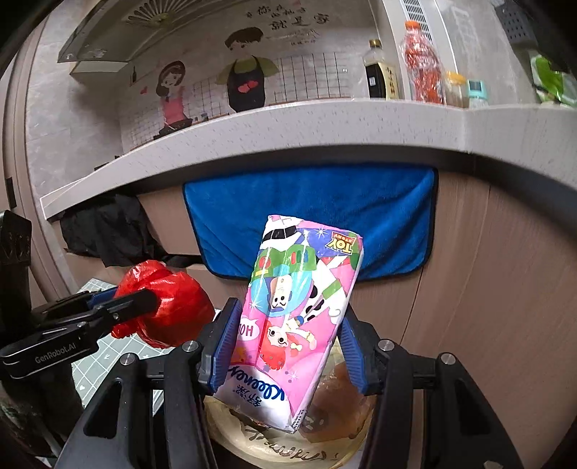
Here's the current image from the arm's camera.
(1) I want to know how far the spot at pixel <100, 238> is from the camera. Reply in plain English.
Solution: I'd estimate 40.4 cm.
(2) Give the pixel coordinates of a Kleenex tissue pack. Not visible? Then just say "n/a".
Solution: <299, 310>
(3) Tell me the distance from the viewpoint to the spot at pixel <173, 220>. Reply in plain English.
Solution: I'd estimate 35.3 cm.
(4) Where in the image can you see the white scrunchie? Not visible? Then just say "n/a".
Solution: n/a
